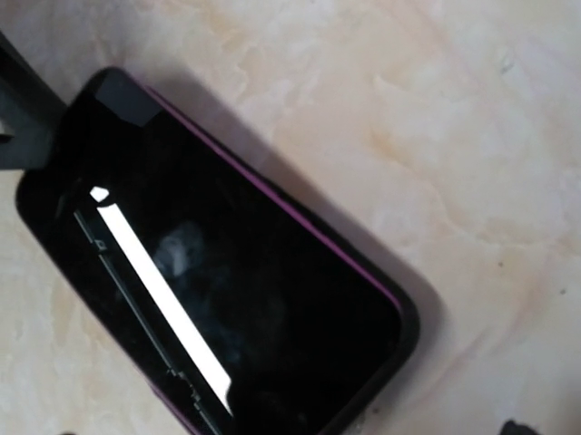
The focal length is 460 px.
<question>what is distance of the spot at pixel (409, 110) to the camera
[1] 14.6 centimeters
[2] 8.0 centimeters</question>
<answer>1</answer>
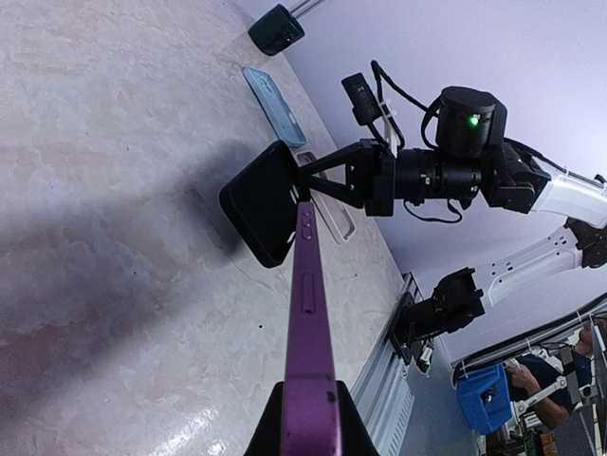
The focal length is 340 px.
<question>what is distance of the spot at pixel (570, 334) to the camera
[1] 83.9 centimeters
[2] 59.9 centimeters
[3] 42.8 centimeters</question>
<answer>2</answer>
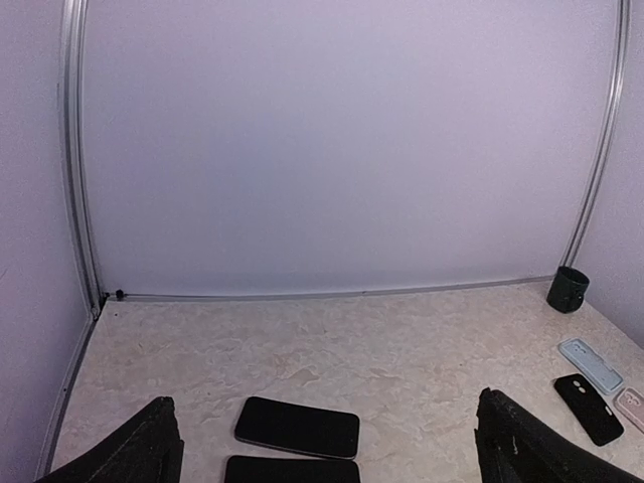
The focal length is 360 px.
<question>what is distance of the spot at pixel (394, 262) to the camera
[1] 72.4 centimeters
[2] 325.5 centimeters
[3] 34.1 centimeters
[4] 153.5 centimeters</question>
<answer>1</answer>
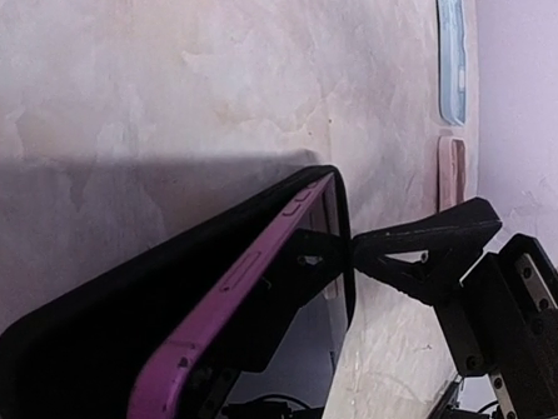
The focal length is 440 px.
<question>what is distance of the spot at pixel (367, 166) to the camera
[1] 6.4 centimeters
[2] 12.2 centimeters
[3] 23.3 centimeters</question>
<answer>3</answer>
